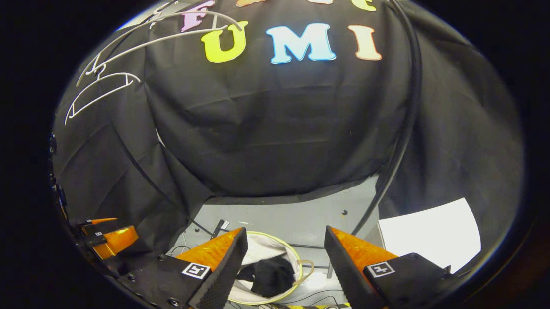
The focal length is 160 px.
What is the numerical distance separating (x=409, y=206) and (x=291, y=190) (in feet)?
2.891

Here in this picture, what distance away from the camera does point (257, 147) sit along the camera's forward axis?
3.140 ft

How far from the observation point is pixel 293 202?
3.837ft

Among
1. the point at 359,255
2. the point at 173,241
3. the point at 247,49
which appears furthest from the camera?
the point at 173,241

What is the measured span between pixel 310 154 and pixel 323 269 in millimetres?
813

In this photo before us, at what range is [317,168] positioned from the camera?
104.0 centimetres

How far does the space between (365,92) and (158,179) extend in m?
1.483

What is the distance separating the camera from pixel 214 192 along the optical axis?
126.6 centimetres

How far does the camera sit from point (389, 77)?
0.621 metres

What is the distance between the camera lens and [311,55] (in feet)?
2.123

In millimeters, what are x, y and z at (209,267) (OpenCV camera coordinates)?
(-41, 75, 66)

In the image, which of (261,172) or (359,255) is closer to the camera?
(359,255)

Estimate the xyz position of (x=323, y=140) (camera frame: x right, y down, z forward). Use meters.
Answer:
(0.284, -0.096, 0.909)

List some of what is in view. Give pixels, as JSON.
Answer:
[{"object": "white panel", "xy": [431, 232]}, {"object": "hamper", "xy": [262, 244]}]

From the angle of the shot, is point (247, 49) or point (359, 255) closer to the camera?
point (359, 255)

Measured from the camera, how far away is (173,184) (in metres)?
1.064

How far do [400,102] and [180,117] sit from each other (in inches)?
54.19

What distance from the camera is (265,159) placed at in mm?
1010
